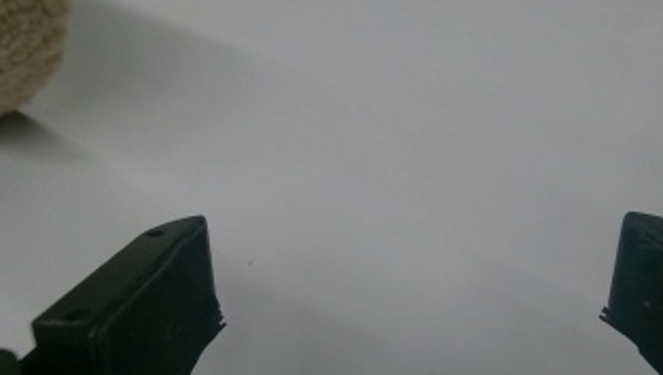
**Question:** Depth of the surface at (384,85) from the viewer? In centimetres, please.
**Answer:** Maybe 20.3 centimetres.

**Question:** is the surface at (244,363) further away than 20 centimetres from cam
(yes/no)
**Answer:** no

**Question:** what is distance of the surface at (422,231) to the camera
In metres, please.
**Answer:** It's about 0.151 metres away.

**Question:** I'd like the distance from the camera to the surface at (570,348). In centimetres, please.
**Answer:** 12.7 centimetres from the camera.

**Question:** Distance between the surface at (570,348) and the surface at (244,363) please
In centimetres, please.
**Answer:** It comes to 9.3 centimetres.

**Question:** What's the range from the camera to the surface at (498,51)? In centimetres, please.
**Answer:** That's 23.2 centimetres.

